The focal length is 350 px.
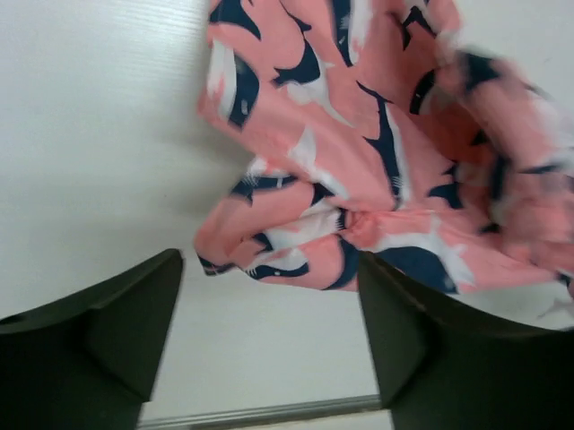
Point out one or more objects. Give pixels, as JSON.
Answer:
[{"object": "cloth", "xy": [359, 152]}]

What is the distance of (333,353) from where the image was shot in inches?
19.61

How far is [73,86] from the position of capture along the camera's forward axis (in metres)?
0.314

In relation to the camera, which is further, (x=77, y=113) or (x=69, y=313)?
(x=77, y=113)

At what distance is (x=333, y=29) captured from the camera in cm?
33.5

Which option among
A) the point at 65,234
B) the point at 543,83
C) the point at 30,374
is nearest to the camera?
the point at 30,374

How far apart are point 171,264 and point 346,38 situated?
300 mm

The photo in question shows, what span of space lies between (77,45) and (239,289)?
298 millimetres

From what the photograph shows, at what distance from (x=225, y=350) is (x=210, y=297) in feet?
0.263

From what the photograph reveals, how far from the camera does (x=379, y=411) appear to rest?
0.560m

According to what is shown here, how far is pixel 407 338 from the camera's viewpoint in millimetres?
87

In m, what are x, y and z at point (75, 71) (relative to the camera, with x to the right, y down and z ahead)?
(-0.187, -0.132, 0.311)

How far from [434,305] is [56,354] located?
0.084 m

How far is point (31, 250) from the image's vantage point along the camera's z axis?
13.47 inches

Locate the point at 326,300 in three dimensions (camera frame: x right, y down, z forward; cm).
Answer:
(5.8, 11.1, 46.6)

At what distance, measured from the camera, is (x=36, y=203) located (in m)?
0.332

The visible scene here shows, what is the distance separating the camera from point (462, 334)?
6.1 cm

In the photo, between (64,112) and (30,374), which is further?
(64,112)
